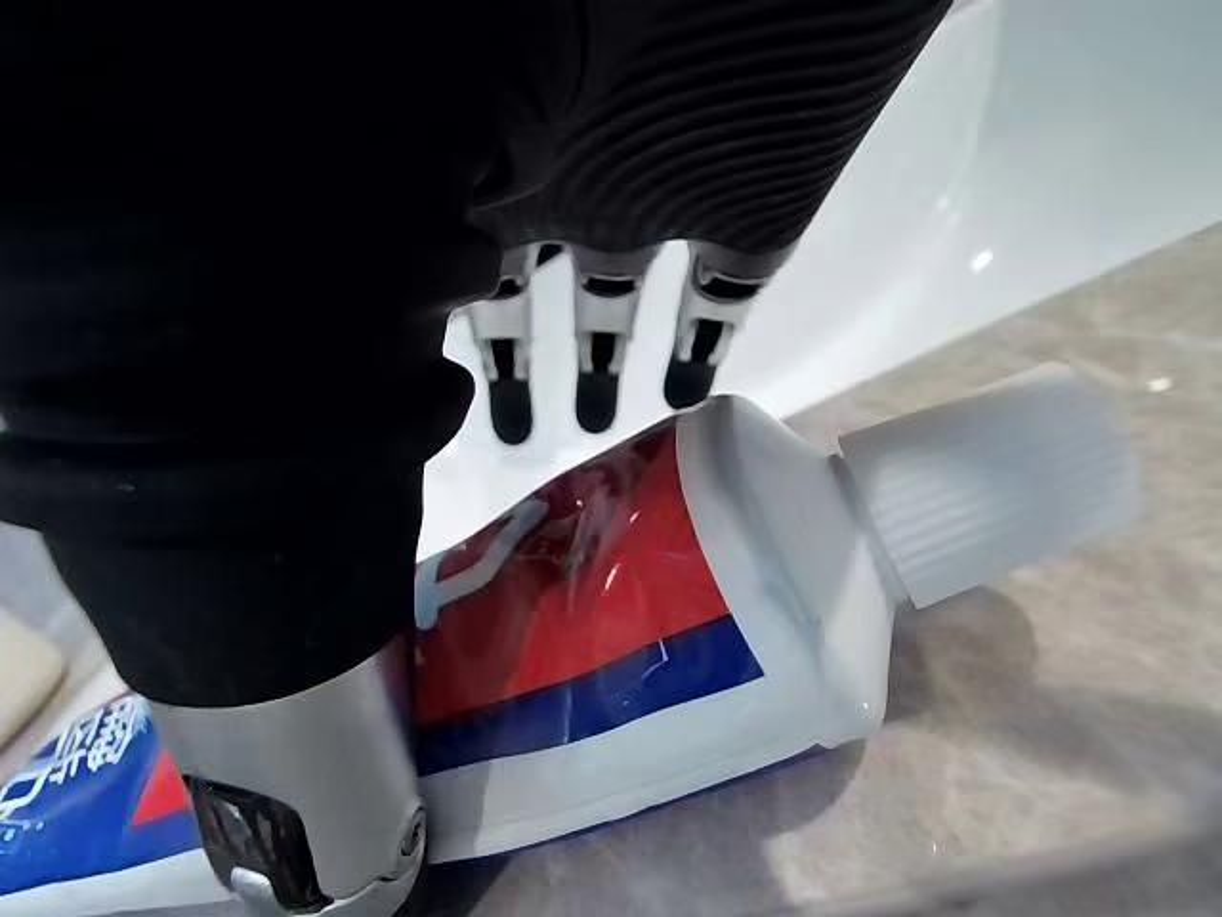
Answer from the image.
please estimate depth for the white cap at (982, 486)
Answer: 85 mm
Confirm or deny: the white cap at (982, 486) is wider than 60 mm.
Answer: no
What's the real length of the white cap at (982, 486), longest dimension?
Answer: 39 mm
